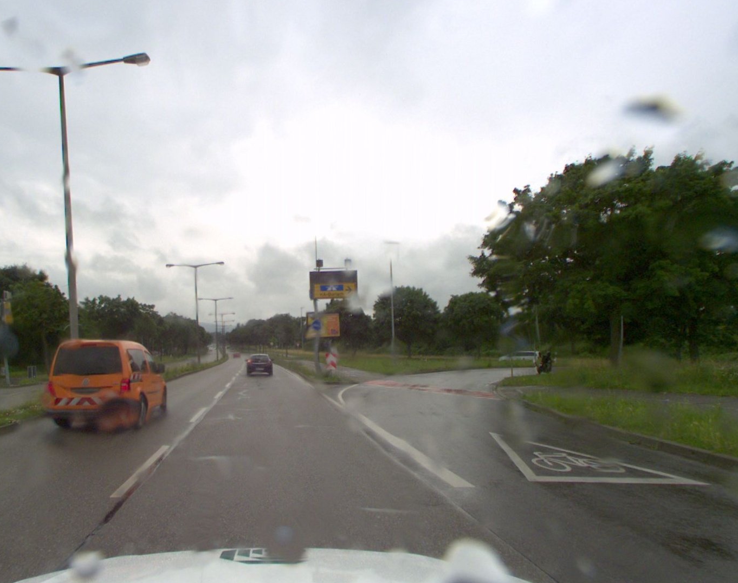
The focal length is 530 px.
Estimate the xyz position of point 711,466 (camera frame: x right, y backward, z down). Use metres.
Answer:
(4.44, -8.02, 2.37)

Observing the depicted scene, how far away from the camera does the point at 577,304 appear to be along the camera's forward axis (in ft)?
96.4

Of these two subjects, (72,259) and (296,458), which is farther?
(72,259)

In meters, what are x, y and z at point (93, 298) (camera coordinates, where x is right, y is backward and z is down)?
(-37.72, -66.10, 0.69)

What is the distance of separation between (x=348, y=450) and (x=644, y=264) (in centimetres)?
3074

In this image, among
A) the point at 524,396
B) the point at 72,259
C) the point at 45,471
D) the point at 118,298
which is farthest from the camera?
the point at 118,298

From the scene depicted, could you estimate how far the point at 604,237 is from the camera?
35.0 metres

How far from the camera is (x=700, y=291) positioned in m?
30.8

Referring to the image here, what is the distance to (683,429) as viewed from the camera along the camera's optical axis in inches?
371

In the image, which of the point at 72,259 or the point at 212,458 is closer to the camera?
the point at 212,458

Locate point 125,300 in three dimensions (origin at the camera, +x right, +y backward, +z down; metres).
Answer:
(-33.99, -68.07, 1.02)

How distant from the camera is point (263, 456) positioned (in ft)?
24.1

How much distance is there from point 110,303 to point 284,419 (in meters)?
62.8

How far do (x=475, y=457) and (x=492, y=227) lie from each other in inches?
1039

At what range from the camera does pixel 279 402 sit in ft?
50.1

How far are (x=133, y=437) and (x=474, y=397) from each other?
524 inches

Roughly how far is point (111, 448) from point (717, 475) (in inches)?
333

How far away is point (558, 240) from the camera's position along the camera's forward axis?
2964 cm

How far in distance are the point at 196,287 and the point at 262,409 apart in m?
38.2

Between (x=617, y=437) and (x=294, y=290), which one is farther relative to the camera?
(x=294, y=290)

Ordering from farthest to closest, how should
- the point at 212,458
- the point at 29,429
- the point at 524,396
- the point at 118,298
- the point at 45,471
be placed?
1. the point at 118,298
2. the point at 524,396
3. the point at 29,429
4. the point at 212,458
5. the point at 45,471

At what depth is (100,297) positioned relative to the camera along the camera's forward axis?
65.0 meters

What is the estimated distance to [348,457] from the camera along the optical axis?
7.46 meters
